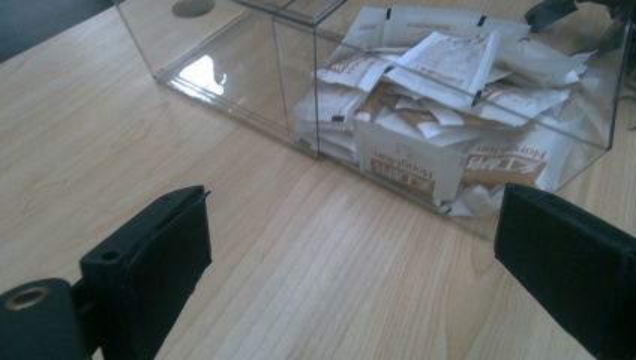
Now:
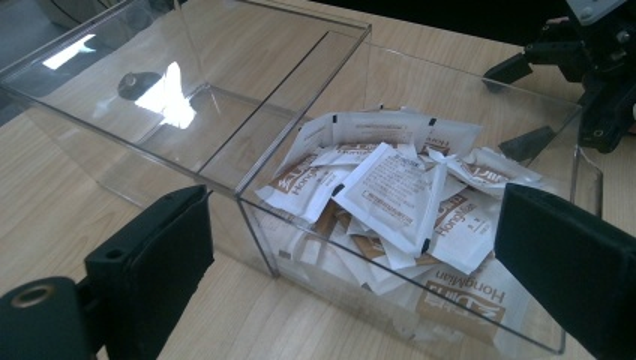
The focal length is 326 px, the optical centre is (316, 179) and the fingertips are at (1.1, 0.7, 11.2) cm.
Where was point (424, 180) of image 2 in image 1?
[477, 48]
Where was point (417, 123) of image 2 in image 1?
[467, 23]
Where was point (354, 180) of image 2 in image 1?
[406, 60]
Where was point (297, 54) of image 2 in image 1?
out of view
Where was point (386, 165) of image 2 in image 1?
[438, 47]
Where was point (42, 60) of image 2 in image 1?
out of view
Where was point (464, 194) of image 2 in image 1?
[509, 80]
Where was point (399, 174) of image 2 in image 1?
[451, 51]
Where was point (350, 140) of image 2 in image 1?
[398, 43]
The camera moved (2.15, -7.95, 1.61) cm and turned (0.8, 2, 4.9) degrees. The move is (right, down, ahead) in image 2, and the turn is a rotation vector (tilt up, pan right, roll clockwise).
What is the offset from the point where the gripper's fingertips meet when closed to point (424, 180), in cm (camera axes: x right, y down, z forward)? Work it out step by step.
Same point in image 1: (477, 48)
Lens distortion: small
With the camera's turn undone = (477, 48) rotated by (-0.8, -2, -4.9) degrees = (451, 43)
Shift in y = 43 - 180 = -137 px
Pixels from centre = 43 - 179 = -136 px
Depth = (focal length * move down - pixels from centre * move ahead) / shift = (326 * (-7.95) - (-136) * 1.61) / (-137) = (-2591.7 - (-218.96)) / (-137) = -2372.74 / (-137) = 17.3 cm
Right of the camera = (x - centre x) * depth / focal length = (424 - 316) * 17.3 / 326 = 5.7 cm
Down from the camera = (y - centre y) * depth / focal length = (180 - 179) * 17.3 / 326 = 0.1 cm
From the fingertips = (right, down, depth) - fingertips = (5.7, 0.1, 17.3) - (1.1, 0.7, 11.2) = (4.6, -0.6, 6.1) cm
Between the fingers? no
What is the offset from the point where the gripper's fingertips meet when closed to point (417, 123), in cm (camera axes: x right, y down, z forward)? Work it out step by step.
Same point in image 1: (467, 23)
Lens distortion: small
With the camera's turn undone = (467, 23) rotated by (-0.8, -2, -4.9) degrees = (439, 19)
Shift in y = 19 - 123 = -104 px
Pixels from centre = 19 - 179 = -160 px
Depth = (focal length * move down - pixels from centre * move ahead) / shift = (326 * (-7.95) - (-160) * 1.61) / (-104) = (-2591.7 - (-257.6)) / (-104) = -2334.1 / (-104) = 22.4 cm
Right of the camera = (x - centre x) * depth / focal length = (417 - 316) * 22.4 / 326 = 6.9 cm
Down from the camera = (y - centre y) * depth / focal length = (123 - 179) * 22.4 / 326 = -3.8 cm
From the fingertips = (right, down, depth) - fingertips = (6.9, -3.8, 22.4) - (1.1, 0.7, 11.2) = (5.8, -4.5, 11.2) cm
Between the fingers? no
